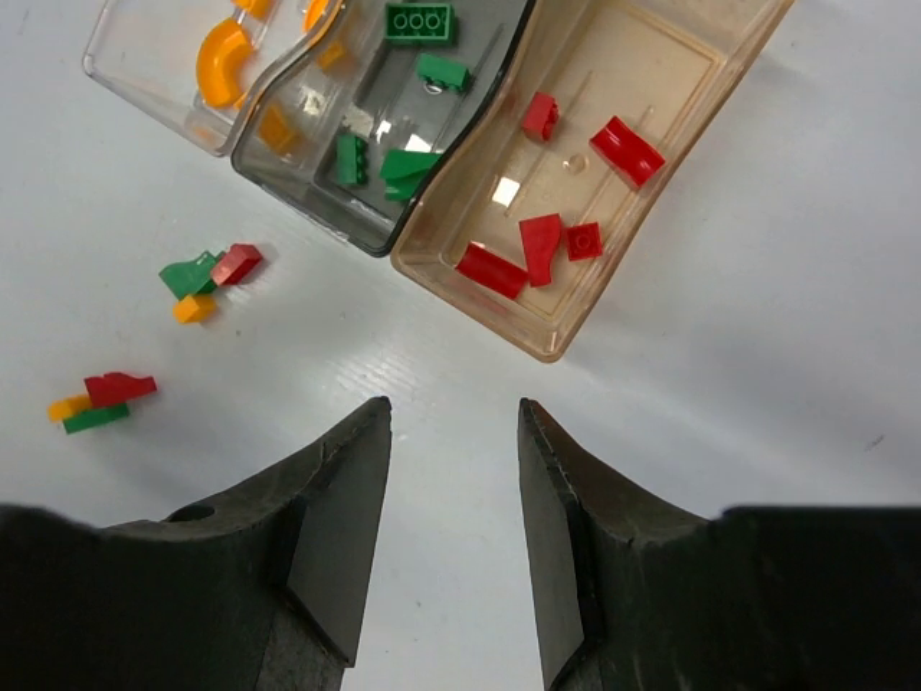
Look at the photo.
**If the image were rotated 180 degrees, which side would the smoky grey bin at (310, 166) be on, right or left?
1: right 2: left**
1

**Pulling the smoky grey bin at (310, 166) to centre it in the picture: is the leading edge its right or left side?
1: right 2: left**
1

